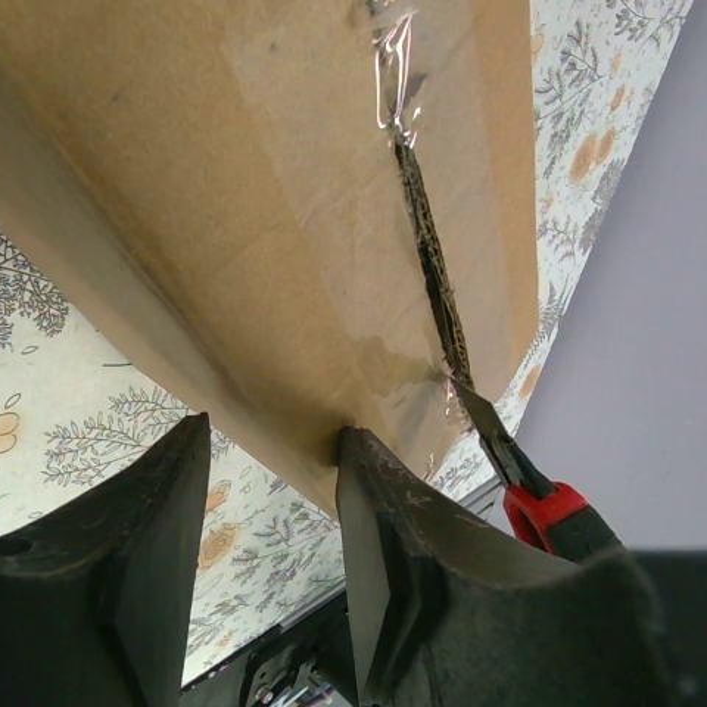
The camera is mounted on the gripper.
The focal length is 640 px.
the red box cutter near (557, 523) lateral offset from jaws - Right by 6.6 centimeters
camera range to the red box cutter near (557, 523) - 14.9 centimeters
